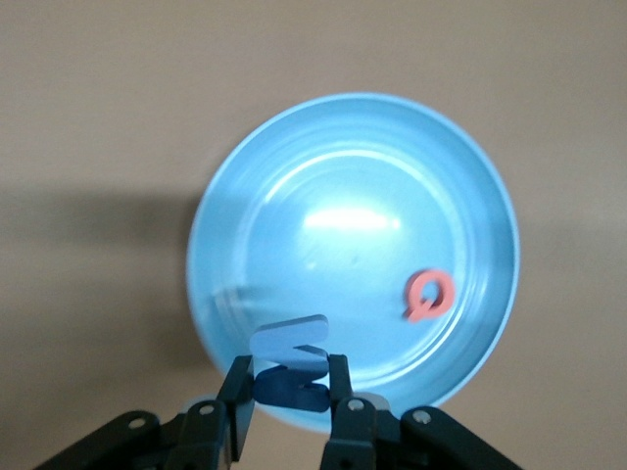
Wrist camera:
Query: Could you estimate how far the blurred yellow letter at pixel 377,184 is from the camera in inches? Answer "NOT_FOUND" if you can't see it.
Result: NOT_FOUND
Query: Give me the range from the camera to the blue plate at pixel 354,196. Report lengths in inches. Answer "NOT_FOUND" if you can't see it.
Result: Around 9.3 inches.
